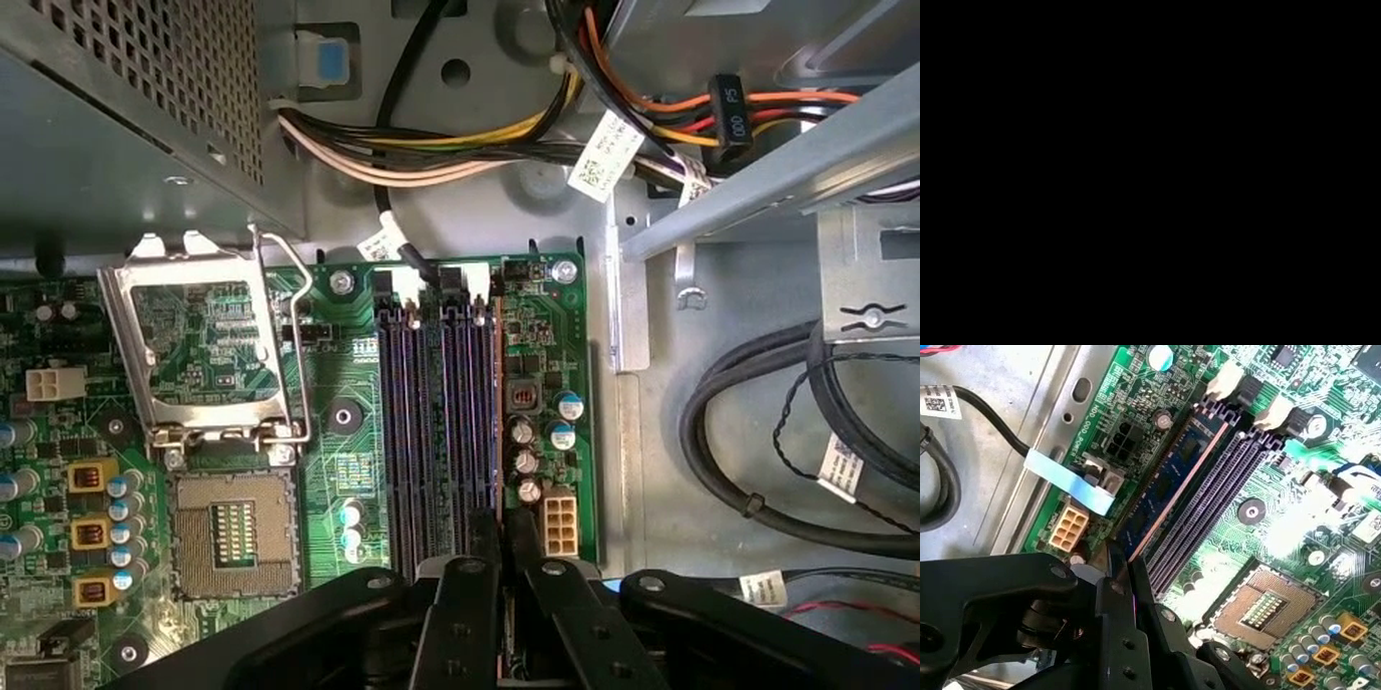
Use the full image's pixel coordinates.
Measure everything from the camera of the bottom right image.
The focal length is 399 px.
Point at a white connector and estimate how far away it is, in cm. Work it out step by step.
Location: (1068, 527)
Edges: (1058, 520), (1082, 533)
Apparent size = √((1082 − 1058)² + (533 − 520)²) = 27 px
Physical size ≈ 1.1 cm
Distance from the camera = focal length × physical size / apparent size = 399 × 1.1 / 27 = 16.3 cm
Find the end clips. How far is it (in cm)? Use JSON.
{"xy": [1224, 382], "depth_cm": 12.9}
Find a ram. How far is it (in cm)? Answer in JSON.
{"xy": [1183, 461], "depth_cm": 14.7}
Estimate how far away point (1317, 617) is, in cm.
19.9
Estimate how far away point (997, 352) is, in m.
0.15
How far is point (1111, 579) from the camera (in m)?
0.13
